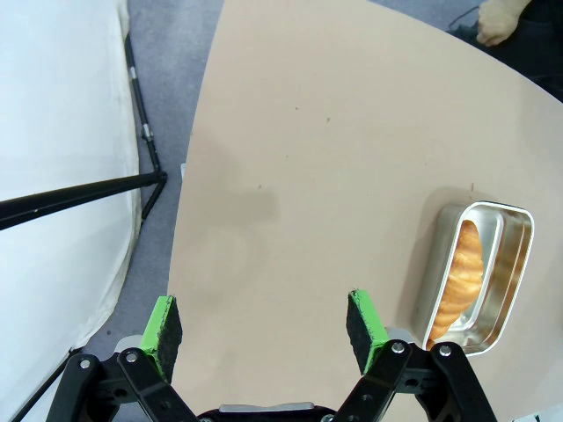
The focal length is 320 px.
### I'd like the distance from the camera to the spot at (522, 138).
Estimated at 0.322 metres.

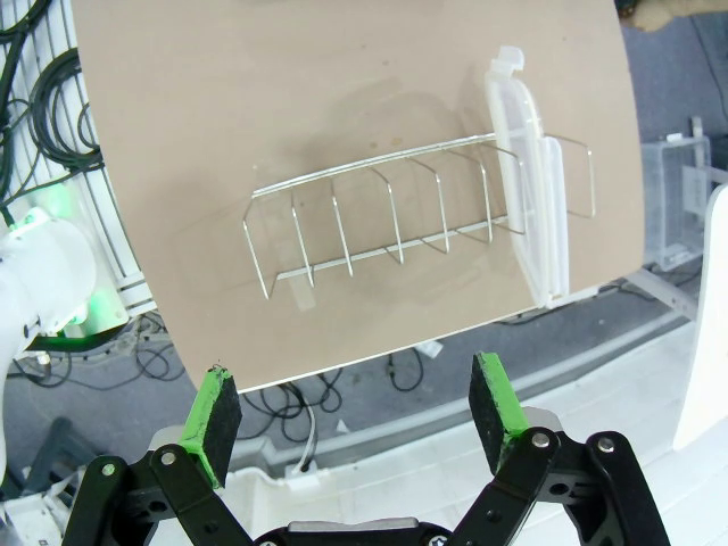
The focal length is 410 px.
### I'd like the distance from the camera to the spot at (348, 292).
Estimated at 0.430 metres.

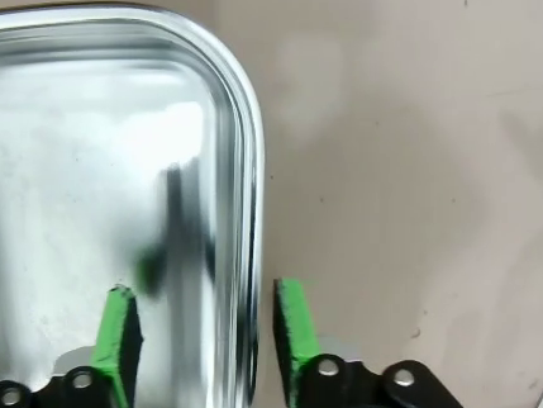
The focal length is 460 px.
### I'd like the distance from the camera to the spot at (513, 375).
Estimated at 0.187 metres.

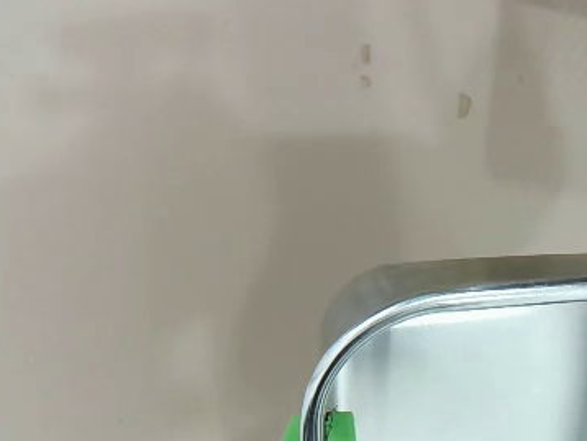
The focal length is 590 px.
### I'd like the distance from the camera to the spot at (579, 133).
Estimated at 0.308 metres.

